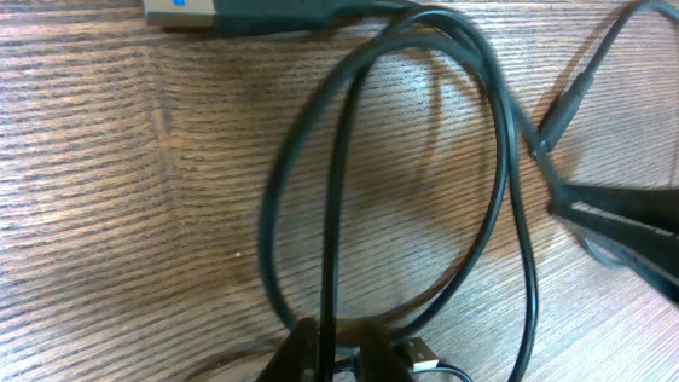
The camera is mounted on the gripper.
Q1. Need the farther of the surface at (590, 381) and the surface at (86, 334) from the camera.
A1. surface at (590, 381)

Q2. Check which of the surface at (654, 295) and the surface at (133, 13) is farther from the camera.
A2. surface at (654, 295)

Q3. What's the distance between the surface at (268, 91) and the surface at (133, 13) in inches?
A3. 1.3

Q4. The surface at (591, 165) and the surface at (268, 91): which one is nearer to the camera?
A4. surface at (268, 91)

